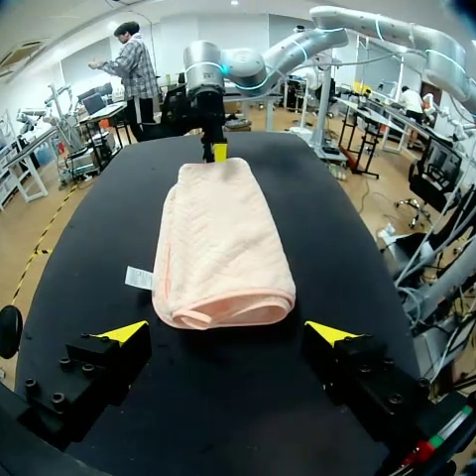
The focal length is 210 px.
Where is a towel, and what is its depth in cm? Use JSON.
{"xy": [219, 248], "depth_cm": 28.1}
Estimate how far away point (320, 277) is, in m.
0.297
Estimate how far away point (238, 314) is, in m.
0.232
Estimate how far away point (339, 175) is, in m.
1.786
